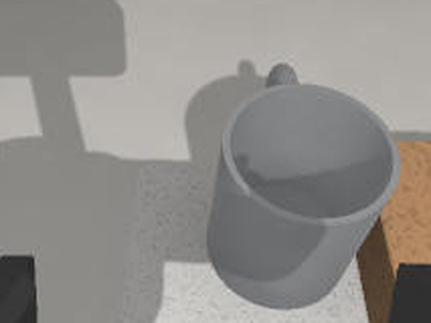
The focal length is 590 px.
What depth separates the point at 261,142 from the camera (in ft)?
0.96

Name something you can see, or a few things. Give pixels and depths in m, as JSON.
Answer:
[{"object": "mug", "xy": [302, 174], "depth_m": 0.315}]

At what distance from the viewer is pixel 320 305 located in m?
0.29

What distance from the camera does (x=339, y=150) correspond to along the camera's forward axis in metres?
0.29

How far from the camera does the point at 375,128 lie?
0.26 metres

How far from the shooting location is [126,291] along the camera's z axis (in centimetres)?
28.8

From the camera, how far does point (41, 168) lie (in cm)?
32.7
